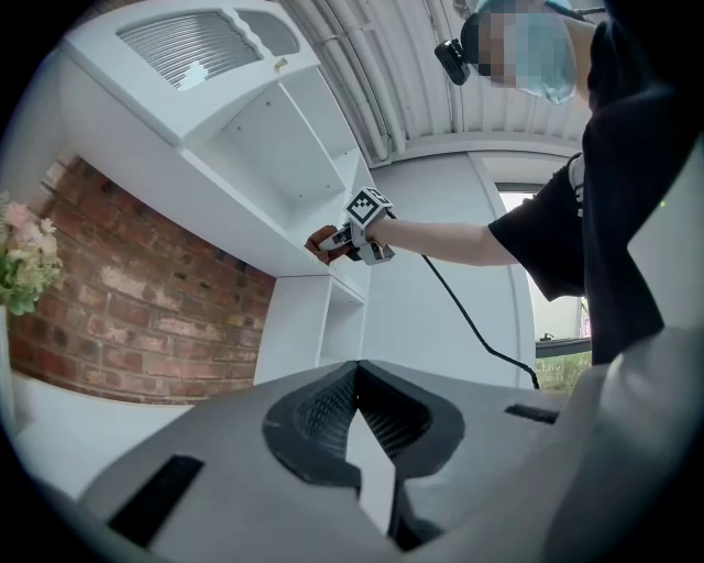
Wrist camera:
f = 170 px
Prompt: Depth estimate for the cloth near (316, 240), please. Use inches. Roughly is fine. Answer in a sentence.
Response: The camera sees the cloth near (316, 240) at a depth of 16 inches.

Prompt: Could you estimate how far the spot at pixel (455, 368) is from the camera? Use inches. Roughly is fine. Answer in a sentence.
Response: In this image, the depth of the spot at pixel (455, 368) is roughly 30 inches.

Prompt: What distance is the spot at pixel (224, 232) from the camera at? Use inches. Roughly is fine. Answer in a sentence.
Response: The depth of the spot at pixel (224, 232) is 12 inches.

